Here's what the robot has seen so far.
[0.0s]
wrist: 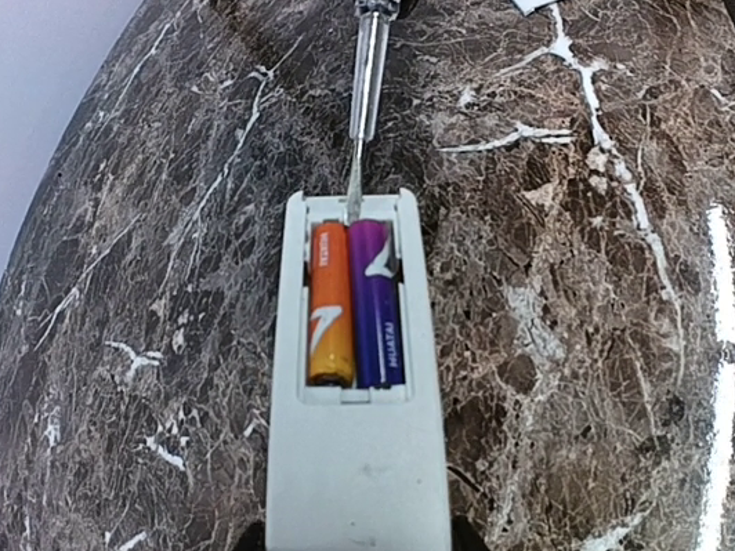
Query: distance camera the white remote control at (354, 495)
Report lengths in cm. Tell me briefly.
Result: Maybe 8 cm.
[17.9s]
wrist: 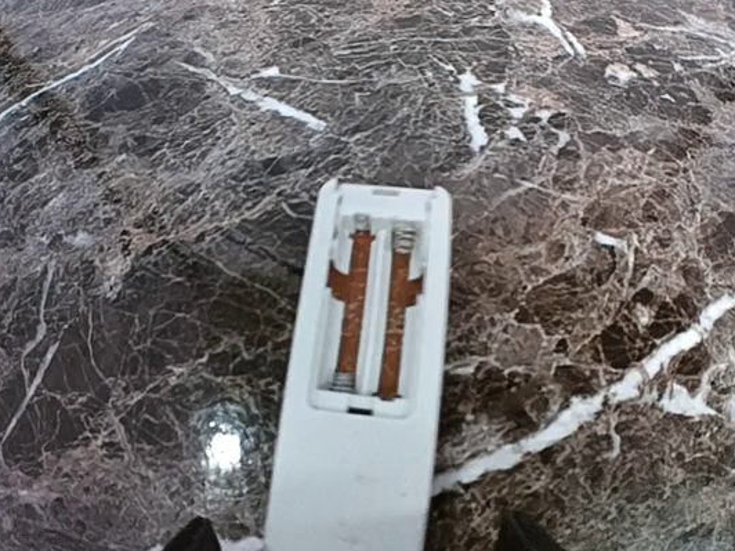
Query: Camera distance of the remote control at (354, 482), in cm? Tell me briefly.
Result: It's about 10 cm away.
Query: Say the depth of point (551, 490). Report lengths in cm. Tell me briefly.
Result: Point (551, 490) sits about 11 cm away.
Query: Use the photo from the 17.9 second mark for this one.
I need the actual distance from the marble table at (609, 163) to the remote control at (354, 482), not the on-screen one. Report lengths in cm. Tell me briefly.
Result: Estimated: 13 cm.
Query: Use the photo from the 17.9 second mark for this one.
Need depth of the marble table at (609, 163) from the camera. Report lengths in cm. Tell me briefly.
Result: 15 cm.
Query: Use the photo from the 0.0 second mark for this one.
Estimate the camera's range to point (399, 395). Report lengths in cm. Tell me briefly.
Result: That's 10 cm.
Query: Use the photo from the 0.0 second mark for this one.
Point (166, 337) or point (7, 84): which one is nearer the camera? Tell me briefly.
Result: Point (166, 337) is closer.
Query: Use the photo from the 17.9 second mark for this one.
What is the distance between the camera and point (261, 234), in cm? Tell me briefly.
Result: It's 15 cm away.
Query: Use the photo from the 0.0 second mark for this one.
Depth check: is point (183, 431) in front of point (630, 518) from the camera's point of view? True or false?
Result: false
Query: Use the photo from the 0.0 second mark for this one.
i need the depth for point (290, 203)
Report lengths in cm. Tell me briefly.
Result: 13 cm or so.
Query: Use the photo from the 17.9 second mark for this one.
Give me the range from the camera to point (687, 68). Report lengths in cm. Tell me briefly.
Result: Around 17 cm.
